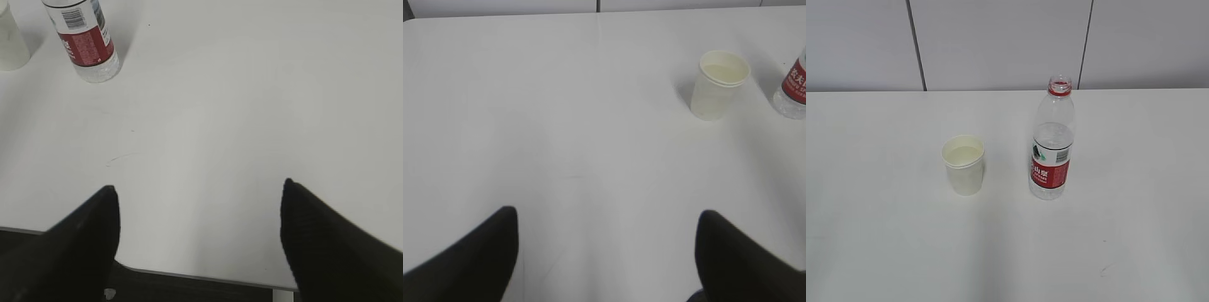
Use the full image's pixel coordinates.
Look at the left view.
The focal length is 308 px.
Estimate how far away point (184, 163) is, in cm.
36.8
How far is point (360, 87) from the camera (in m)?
0.428
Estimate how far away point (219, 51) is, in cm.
48.1
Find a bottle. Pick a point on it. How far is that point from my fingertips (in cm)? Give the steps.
Where the fingertips would meet: pixel (199, 204), depth ≈ 12.1 cm
Bottle: pixel (85, 41), depth ≈ 38.5 cm
Ahead = object depth − fingertip depth = 38.5 − 12.1 = 26.4 cm
Right of the fingertips ≈ -14.5 cm
Down from the fingertips ≈ -14.7 cm
Total distance = √(ahead² + right² + down²) = √(26.4² + (-14.5)² + (-14.7)²) = 33.5 cm
